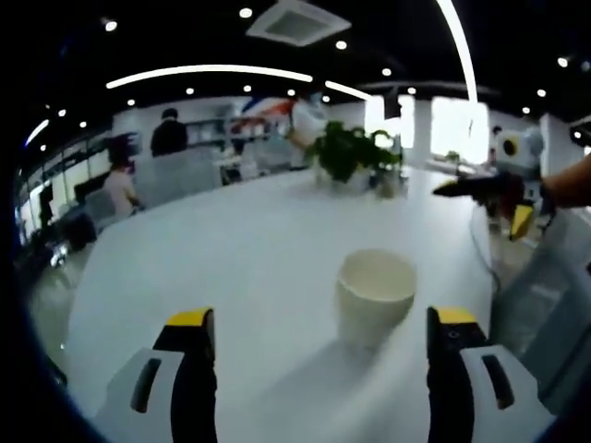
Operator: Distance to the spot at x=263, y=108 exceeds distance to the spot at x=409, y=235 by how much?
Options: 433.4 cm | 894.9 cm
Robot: 433.4 cm
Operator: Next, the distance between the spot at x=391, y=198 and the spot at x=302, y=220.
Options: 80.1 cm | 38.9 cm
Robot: 38.9 cm
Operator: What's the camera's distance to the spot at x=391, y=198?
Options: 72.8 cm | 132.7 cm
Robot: 72.8 cm
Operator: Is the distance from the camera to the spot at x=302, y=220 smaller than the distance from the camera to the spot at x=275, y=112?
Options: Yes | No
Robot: Yes
